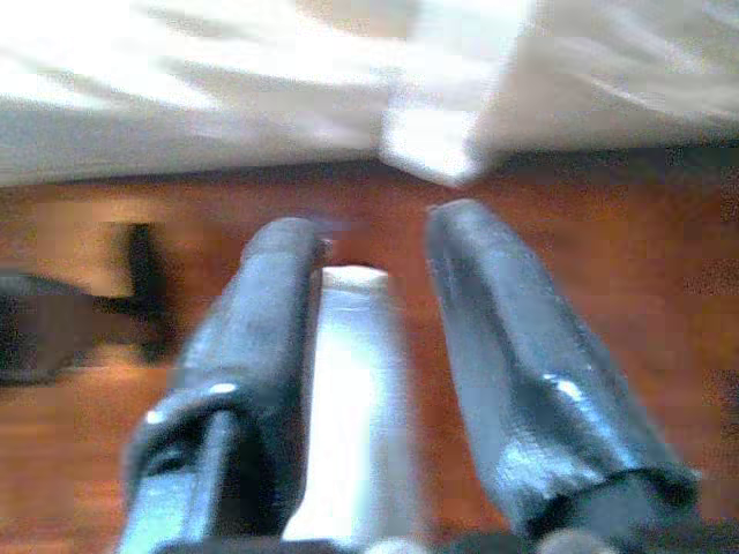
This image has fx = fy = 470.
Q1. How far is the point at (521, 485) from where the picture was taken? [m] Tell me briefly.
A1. 0.061 m from the camera.

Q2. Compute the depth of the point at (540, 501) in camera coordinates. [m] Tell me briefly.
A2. Its depth is about 0.060 m.

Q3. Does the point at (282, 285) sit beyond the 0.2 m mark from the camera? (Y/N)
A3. N

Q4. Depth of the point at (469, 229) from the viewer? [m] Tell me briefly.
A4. Close to 0.079 m.

